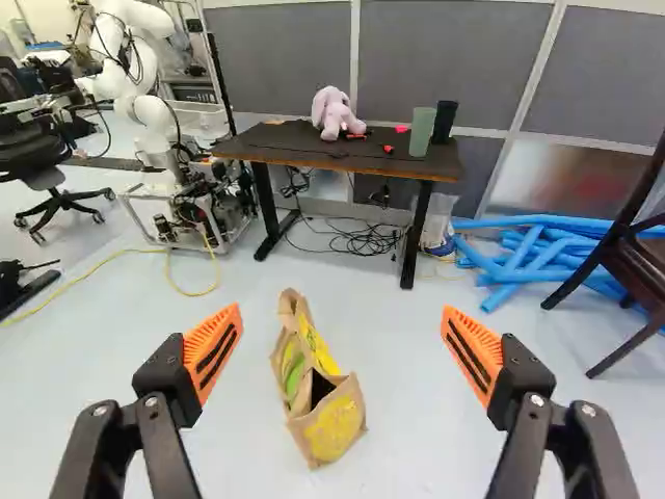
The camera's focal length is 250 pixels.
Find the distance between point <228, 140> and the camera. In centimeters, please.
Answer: It's 120 centimeters away.
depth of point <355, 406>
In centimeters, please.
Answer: 73 centimeters from the camera.
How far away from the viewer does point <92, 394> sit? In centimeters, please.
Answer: That's 93 centimeters.
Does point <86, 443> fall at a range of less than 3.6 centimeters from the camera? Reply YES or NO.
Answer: NO
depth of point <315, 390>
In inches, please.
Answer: Around 29 inches.
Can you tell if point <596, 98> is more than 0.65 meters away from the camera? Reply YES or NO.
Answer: YES
